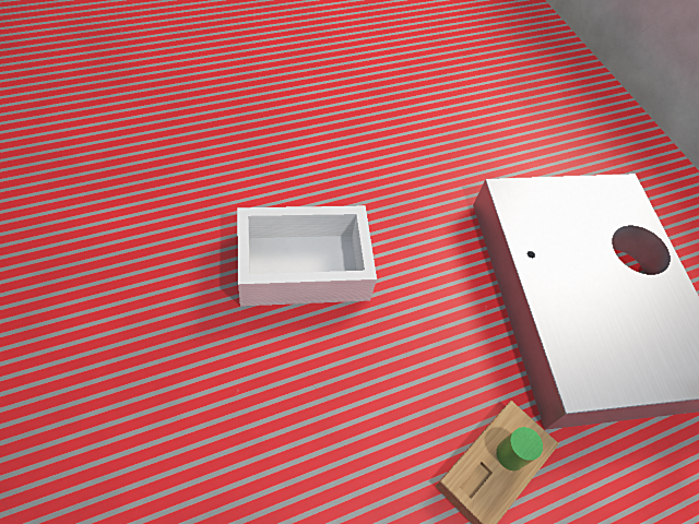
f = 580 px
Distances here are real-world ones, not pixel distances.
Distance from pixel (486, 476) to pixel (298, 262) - 8.2 inches
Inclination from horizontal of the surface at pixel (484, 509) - 0°
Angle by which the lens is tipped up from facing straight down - 33°
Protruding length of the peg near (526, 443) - 1.1 inches
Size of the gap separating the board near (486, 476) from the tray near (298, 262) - 4.9 inches
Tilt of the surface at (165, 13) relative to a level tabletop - 0°
